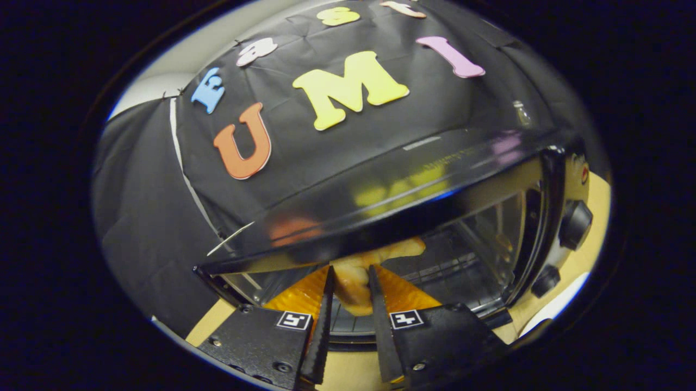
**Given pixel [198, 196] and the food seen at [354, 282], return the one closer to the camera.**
The food seen at [354, 282] sits closer.

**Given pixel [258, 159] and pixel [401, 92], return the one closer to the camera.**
Pixel [401, 92] sits closer.

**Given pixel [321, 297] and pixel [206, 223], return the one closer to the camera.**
Pixel [321, 297] sits closer.

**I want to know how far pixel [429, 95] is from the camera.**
Looks like 44.5 centimetres.

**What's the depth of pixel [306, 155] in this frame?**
Looks like 59.0 centimetres.

